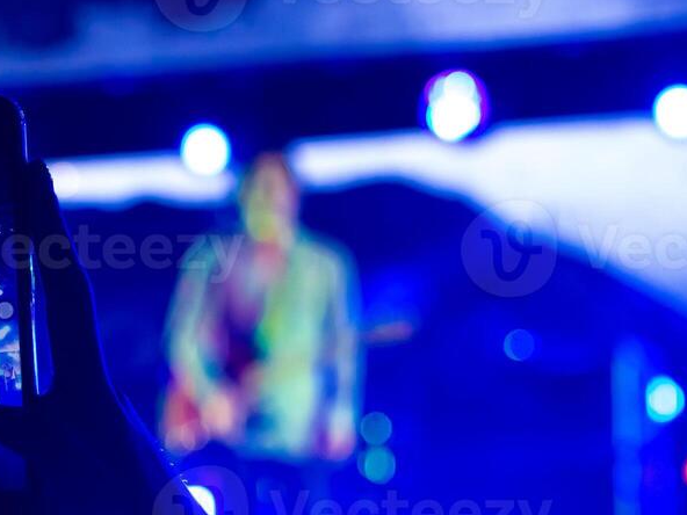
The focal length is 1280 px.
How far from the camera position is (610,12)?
531 cm

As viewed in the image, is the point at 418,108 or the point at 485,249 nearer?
the point at 418,108

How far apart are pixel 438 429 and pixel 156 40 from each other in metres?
2.15

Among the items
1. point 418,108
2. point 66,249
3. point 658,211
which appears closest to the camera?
point 66,249

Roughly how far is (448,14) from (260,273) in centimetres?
147

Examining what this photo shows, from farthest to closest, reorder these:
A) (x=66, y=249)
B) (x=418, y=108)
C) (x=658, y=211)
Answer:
(x=658, y=211), (x=418, y=108), (x=66, y=249)

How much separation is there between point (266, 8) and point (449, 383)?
1865 mm

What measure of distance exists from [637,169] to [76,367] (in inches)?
217

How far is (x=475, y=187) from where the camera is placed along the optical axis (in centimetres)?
597

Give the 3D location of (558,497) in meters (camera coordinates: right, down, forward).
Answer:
(0.94, 1.05, 5.62)

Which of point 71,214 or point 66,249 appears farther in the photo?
point 71,214

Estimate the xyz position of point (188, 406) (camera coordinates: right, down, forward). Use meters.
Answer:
(-0.71, 0.69, 5.84)

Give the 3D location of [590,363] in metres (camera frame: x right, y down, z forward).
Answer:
(1.11, 0.48, 5.84)

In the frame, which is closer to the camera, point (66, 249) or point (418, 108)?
point (66, 249)

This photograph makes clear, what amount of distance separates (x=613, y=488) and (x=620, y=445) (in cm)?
20

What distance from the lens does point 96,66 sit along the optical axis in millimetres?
5524

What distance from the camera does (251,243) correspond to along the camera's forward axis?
596 cm

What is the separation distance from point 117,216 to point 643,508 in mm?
2728

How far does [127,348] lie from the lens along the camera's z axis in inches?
237

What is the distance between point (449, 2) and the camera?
17.7 ft

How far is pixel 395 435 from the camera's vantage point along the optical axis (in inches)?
229

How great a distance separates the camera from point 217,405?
579 cm

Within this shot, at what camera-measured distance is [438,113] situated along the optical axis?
5.00 meters
